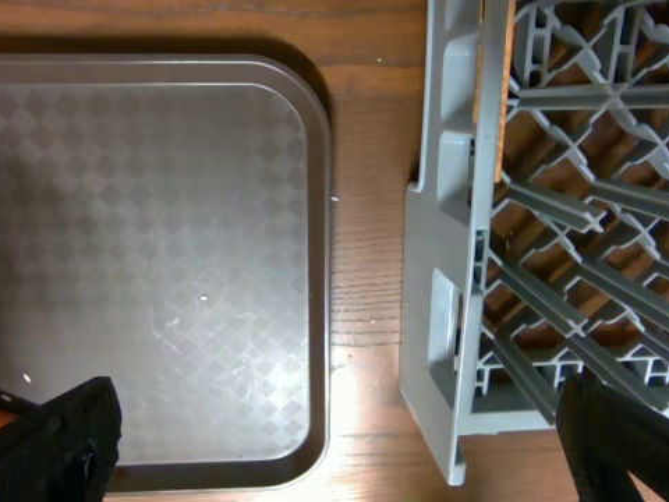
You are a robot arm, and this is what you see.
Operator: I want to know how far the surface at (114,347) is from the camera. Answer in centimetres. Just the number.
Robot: 30.9
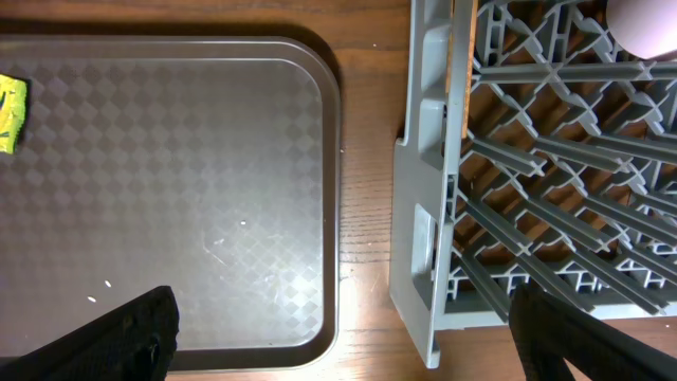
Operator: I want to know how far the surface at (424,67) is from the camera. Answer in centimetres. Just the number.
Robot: 20.9
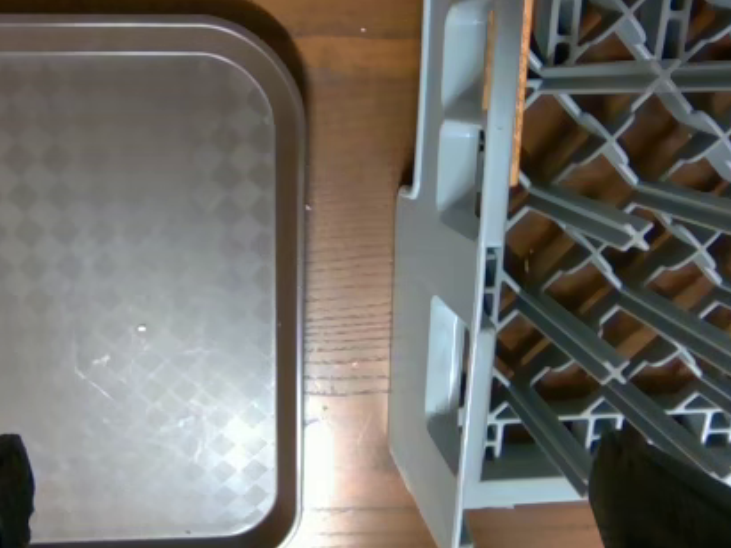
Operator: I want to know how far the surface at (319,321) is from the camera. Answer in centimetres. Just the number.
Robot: 30.9
